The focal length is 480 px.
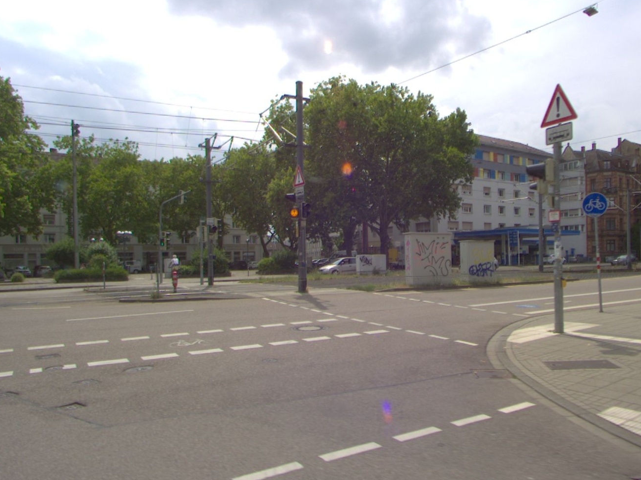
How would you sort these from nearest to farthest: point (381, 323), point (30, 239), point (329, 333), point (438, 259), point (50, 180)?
point (329, 333), point (381, 323), point (438, 259), point (50, 180), point (30, 239)

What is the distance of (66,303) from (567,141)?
14.9m

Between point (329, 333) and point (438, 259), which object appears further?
point (438, 259)

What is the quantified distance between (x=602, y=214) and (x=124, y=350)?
1109 cm

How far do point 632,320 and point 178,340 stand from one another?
30.6 feet

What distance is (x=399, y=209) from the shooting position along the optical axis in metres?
52.7

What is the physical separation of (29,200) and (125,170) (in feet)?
37.1

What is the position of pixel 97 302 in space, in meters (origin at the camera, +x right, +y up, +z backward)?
(-7.04, -1.92, -15.97)

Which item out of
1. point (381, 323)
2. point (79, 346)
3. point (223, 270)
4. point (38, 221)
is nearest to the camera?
point (79, 346)

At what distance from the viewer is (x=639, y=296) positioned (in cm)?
1606

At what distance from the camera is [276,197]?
52922 millimetres

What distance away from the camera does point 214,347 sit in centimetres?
822

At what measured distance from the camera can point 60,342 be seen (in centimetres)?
881

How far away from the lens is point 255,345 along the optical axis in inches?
327

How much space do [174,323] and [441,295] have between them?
9349 millimetres

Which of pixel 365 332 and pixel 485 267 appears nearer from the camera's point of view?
pixel 365 332

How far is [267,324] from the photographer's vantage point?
10720 mm

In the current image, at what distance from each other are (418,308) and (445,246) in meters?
7.08

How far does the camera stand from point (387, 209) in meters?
53.4

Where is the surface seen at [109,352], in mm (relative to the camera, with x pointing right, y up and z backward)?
(-3273, -1703, -7816)

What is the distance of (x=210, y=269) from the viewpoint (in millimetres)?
42605

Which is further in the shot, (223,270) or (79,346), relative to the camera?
(223,270)

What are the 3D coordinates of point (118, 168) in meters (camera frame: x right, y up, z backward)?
(-26.10, 8.91, -65.67)
